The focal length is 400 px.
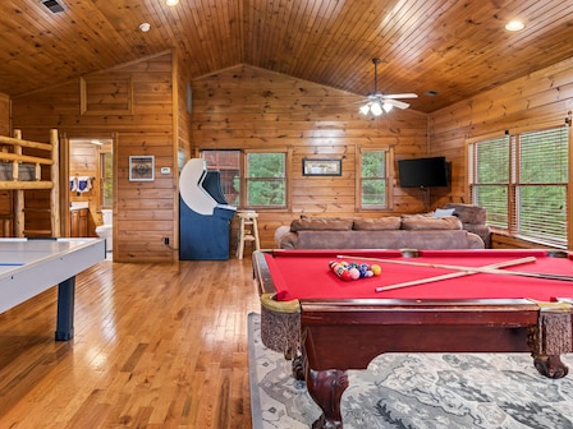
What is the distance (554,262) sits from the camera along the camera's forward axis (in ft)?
8.53

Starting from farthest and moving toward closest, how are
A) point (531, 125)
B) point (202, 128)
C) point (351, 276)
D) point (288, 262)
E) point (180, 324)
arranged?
point (202, 128), point (531, 125), point (180, 324), point (288, 262), point (351, 276)

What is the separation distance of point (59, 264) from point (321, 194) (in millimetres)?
5747

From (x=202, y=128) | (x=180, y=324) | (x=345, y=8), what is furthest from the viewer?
(x=202, y=128)

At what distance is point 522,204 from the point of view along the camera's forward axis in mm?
5637

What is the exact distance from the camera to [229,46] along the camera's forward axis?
634 centimetres

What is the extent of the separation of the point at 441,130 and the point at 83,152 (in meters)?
7.12

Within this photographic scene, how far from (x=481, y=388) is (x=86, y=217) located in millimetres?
7699

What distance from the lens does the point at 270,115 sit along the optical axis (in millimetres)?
7469

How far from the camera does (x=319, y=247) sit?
4207 mm

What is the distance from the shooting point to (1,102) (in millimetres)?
5528

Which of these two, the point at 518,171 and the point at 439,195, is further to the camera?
the point at 439,195

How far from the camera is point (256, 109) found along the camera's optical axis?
7.43 metres

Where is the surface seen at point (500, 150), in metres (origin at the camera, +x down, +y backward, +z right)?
(-0.92, -5.95, 2.98)

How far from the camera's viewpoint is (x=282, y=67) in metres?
7.09

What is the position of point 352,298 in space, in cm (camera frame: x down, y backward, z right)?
(34, -166, 26)

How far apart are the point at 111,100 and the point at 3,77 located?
4.78ft

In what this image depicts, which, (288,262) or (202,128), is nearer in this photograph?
(288,262)

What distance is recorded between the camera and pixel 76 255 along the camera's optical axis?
258cm

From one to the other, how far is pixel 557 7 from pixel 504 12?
39 centimetres

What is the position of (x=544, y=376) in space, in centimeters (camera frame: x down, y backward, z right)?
(95, -258, 150)

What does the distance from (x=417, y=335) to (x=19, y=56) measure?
549 centimetres
